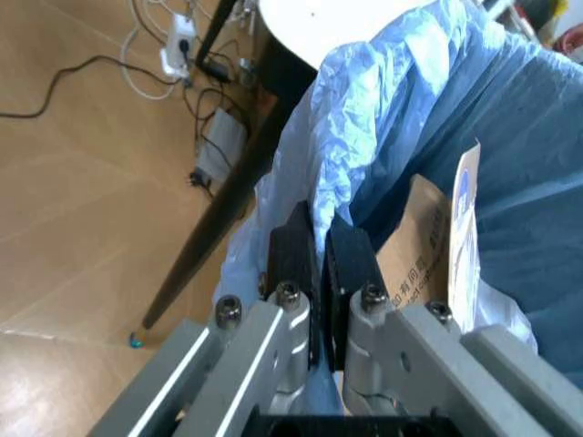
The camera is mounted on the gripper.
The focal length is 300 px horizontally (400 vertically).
the spot at pixel column 380, row 58 z-depth (mm) = 120
range the spot at pixel column 132, row 178 to the spot at pixel column 489, row 52 (mm) = 964
depth order the spot at pixel column 132, row 178 vs the spot at pixel column 222, row 177 - farther = spot at pixel column 222, row 177
the spot at pixel column 99, row 101 distance from viewpoint (mm) = 934
